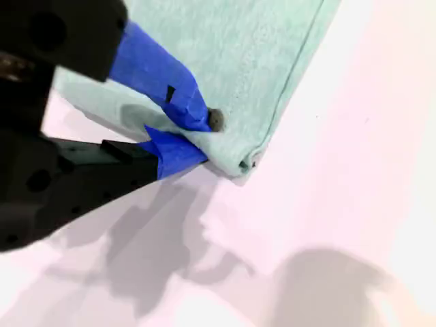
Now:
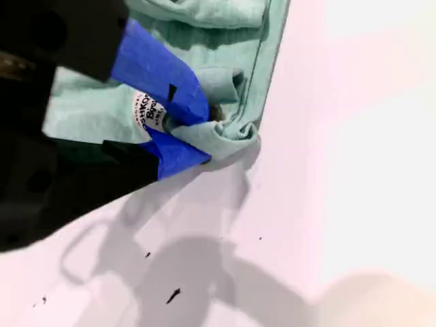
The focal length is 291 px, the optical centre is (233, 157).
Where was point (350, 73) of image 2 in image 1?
out of view
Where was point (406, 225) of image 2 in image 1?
out of view
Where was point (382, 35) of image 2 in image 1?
out of view
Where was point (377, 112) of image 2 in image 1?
out of view
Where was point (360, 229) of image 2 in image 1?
out of view
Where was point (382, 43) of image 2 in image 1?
out of view
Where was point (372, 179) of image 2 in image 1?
out of view
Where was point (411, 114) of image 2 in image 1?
out of view
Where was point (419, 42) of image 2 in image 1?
out of view
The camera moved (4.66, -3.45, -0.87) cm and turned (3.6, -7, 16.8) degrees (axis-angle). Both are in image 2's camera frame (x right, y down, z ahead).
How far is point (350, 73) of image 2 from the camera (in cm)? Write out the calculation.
In image 1: out of view, so can't triangulate
Depth ≈ 9.5 cm
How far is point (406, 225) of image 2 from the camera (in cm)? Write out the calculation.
In image 1: out of view, so can't triangulate
Depth ≈ 8.4 cm
